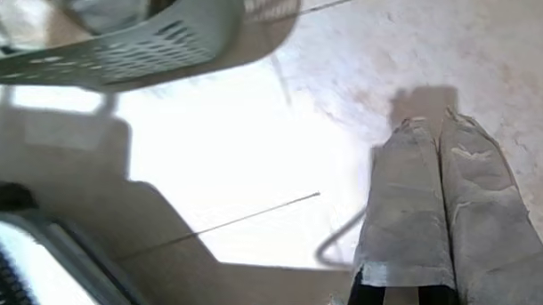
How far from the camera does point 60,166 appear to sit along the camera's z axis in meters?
0.69

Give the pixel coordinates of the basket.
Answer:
(173,47)

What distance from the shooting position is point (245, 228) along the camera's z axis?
26.04 inches

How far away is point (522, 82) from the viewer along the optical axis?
0.64 m

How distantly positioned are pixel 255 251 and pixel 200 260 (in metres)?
0.06

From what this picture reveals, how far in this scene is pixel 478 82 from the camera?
641 mm

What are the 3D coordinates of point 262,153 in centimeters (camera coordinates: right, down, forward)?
(-0.8, 0.1, 66.2)

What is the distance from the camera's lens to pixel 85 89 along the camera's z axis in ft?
2.25

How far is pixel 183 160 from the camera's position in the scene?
67.1 cm

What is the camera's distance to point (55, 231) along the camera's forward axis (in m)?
0.46

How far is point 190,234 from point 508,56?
1.381 feet

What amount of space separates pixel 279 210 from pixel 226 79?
0.522 feet

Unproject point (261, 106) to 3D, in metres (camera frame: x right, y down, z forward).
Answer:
(-0.009, -0.052, 0.663)

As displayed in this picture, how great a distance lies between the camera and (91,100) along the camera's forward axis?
0.69 metres

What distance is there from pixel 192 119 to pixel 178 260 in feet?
0.52
